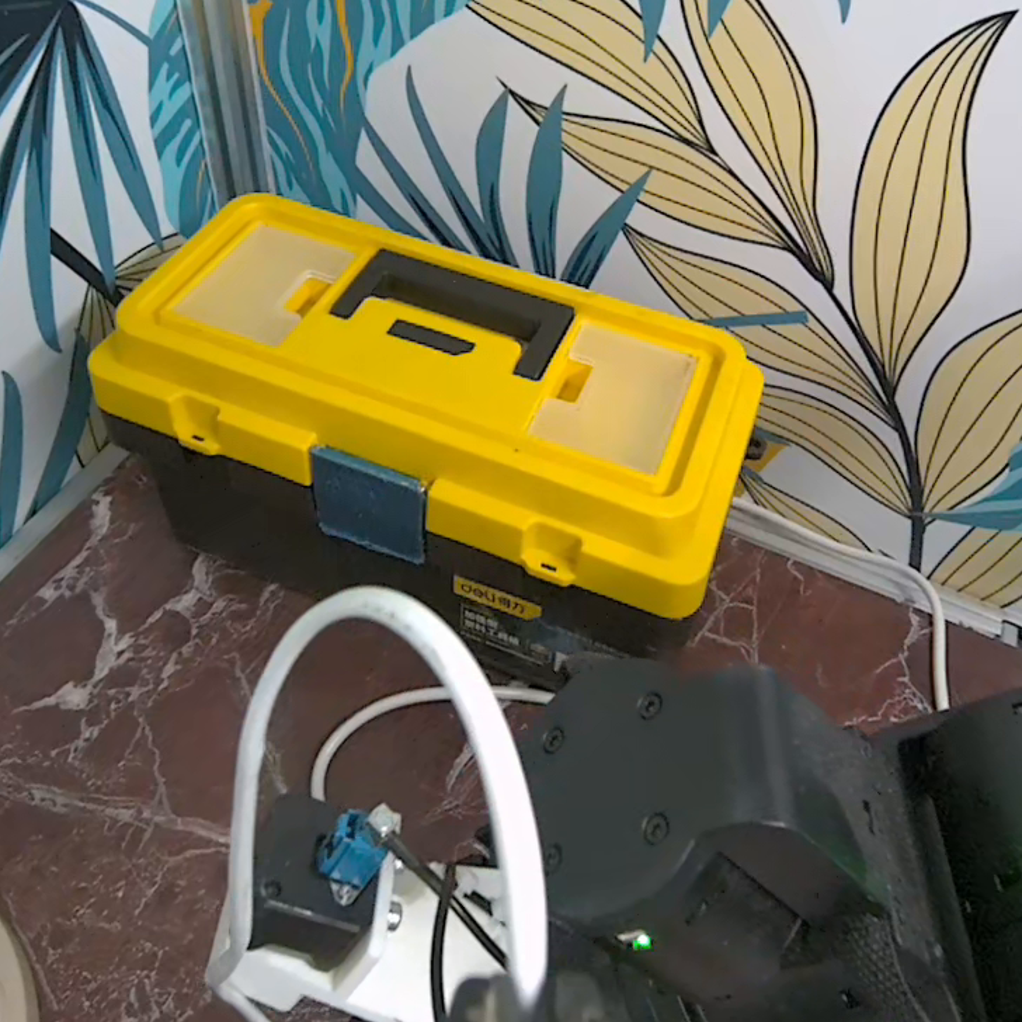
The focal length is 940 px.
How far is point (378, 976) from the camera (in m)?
0.246
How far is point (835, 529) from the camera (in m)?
0.729
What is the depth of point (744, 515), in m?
0.730
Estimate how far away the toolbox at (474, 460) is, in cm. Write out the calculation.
Physical span ≈ 35.2 cm
Endpoints: (96, 347), (719, 534)
Apparent span = sqrt((719 - 96)^2 + (534 - 347)^2) = 650 px
Distance from the camera = focal length * physical span / apparent span = 940 * 35.2 / 650 = 50.9 cm
